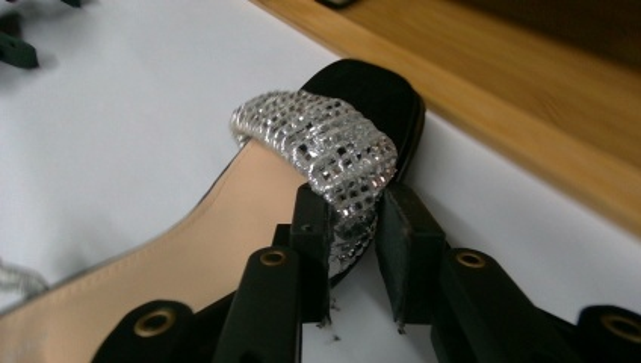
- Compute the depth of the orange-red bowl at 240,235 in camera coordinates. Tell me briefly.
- I don't see an orange-red bowl.
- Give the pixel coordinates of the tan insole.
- 219,233
